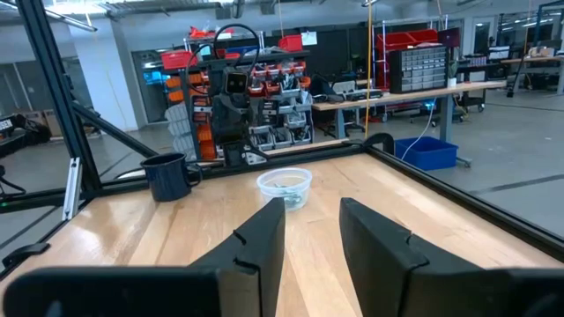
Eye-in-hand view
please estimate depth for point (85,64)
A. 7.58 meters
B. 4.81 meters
B
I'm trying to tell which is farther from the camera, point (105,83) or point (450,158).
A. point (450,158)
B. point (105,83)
B
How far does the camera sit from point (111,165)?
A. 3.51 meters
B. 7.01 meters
A
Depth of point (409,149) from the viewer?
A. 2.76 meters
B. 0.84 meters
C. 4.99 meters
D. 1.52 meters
A
